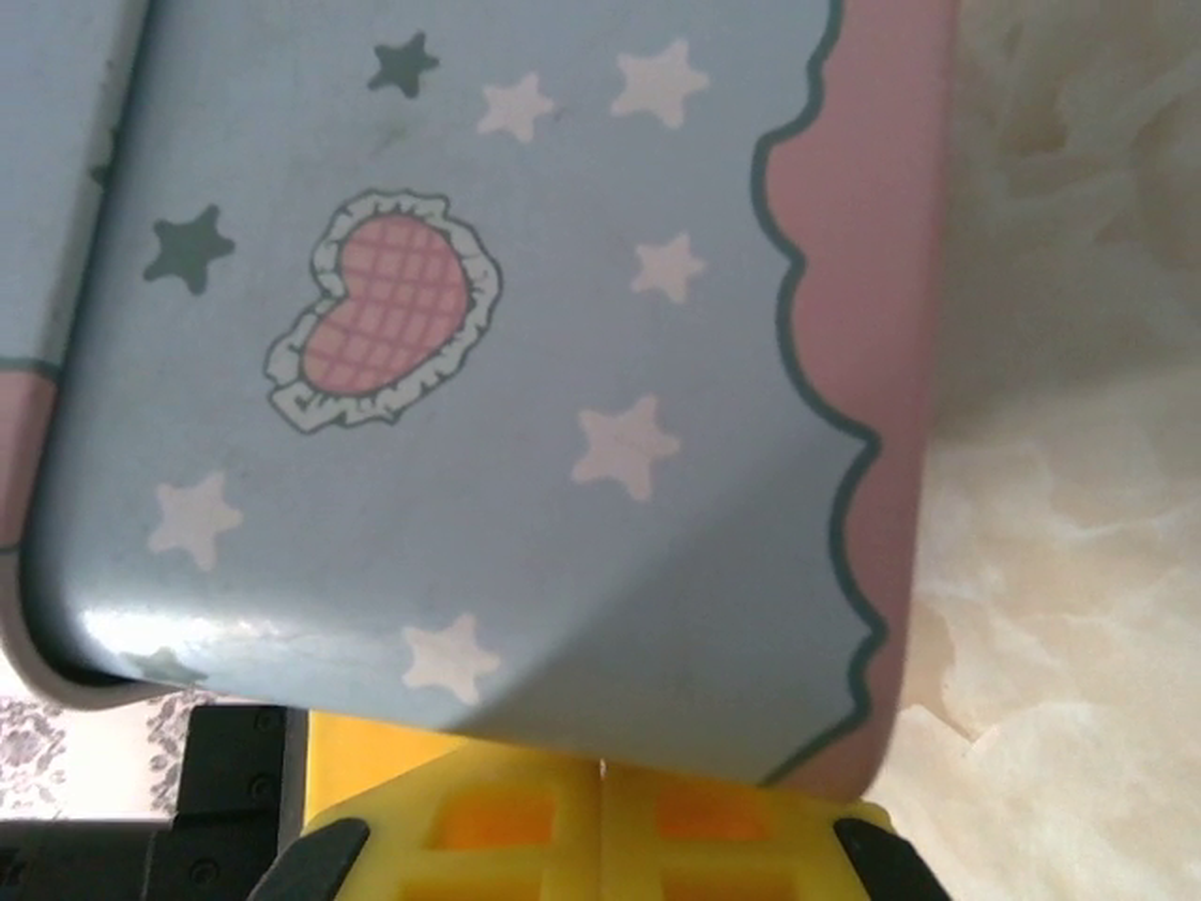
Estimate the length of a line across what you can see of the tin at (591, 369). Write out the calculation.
Actual size: about 6.7 cm
Endpoints: (76, 322), (926, 401)
Size in the image = sqrt((926 - 76)^2 + (401 - 322)^2) = 854 px
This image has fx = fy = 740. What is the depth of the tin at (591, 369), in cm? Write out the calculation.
Depth = focal length * actual size / size in the image = 740 * 6.7 / 854 = 5.8 cm
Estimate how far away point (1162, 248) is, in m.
0.099
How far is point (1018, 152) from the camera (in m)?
0.122
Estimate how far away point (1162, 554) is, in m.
0.102
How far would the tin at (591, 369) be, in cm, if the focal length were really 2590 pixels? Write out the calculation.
Depth = focal length * actual size / size in the image = 2590 * 6.7 / 854 = 20.3 cm
